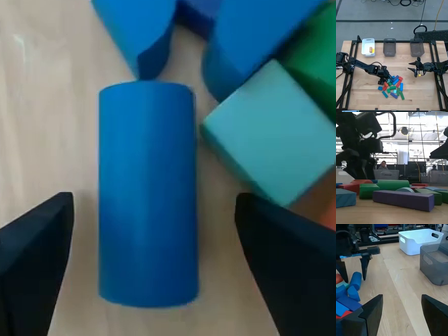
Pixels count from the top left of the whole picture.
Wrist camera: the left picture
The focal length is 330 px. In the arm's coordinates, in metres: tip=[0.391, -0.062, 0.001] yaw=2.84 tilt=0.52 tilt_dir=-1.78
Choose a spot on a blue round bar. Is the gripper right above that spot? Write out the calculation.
Blue round bar: at (146, 203)
Going straight down, the gripper lands at: (154, 213)
Error right in the picture ≈ -0.003 m
Error up in the picture ≈ 0.003 m
Picture right, in the arm's axes = (cos(yaw), sin(yaw)) = (cos(2.84), sin(2.84)) = (-0.955, 0.297)
Picture up, in the arm's axes = (-sin(yaw), cos(yaw)) = (-0.297, -0.955)
Move = error right × picture right + error up × picture up = -0.003 × (-0.955, 0.297) + 0.003 × (-0.297, -0.955) = (0.002, -0.004) m
Target = tip + move = (0.391, -0.062) + (0.002, -0.004) = (0.393, -0.066) m
Length of the move = √(0.002² + (-0.004)²) = 0.004 m
Lined up (within 0.02 m)? 0.004 < 0.02, so yes
